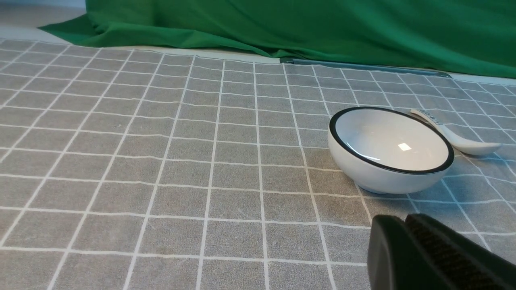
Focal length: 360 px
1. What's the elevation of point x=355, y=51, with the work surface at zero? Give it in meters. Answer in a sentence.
It's 0.021 meters up.
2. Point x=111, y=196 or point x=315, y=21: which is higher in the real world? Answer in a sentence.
Point x=315, y=21 is higher.
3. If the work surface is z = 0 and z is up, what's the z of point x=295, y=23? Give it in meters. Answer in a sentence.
Its height is 0.056 meters.
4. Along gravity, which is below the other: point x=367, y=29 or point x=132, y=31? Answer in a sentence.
It's point x=132, y=31.
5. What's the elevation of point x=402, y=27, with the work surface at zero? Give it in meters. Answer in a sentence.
It's 0.067 meters up.
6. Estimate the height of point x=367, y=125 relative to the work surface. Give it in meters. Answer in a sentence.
It's 0.039 meters up.
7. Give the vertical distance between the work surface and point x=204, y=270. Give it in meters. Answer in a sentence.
Its height is 0.000 meters.
